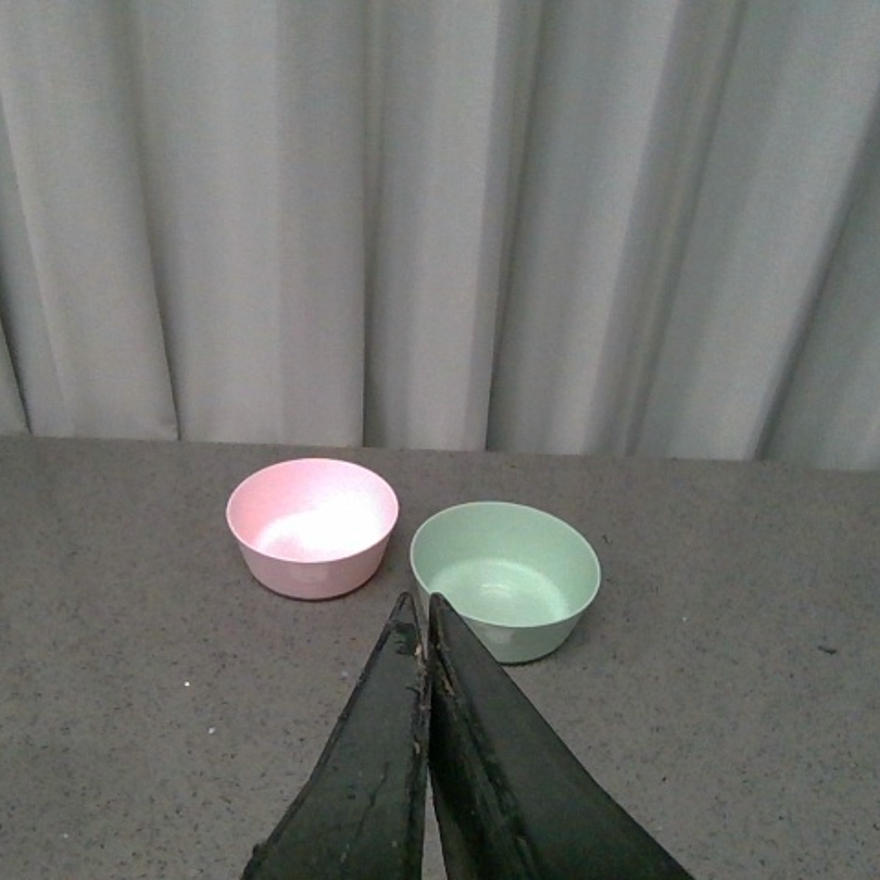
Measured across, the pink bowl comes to 11.4 centimeters.
